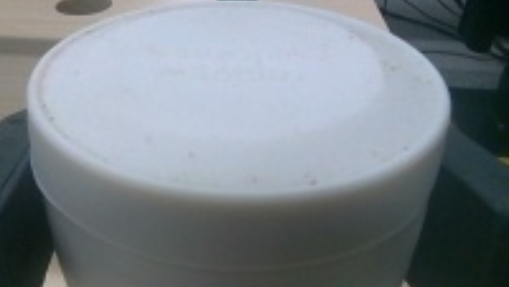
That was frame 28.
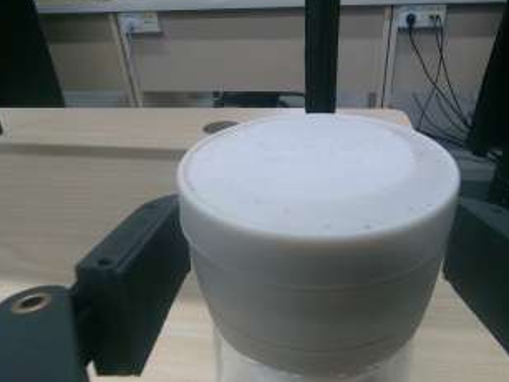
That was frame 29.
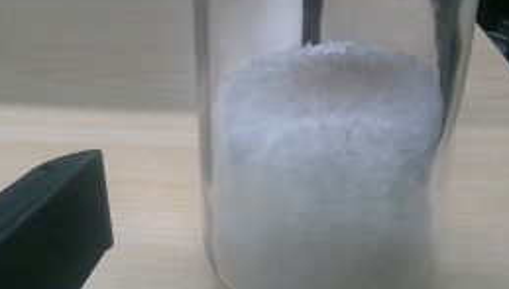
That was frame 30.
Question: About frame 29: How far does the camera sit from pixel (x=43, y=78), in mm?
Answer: 1432 mm.

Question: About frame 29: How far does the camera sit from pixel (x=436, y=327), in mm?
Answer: 170 mm.

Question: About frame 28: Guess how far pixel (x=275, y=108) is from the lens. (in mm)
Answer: 70 mm.

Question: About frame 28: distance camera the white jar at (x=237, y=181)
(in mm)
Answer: 59 mm.

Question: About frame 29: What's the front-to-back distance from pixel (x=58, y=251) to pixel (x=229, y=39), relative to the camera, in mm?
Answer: 1353 mm.

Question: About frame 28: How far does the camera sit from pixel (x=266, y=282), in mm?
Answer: 64 mm.

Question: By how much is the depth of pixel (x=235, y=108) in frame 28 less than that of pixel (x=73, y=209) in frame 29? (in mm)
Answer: 231 mm.

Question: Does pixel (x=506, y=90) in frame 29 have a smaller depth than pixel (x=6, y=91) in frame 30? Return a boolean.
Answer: False

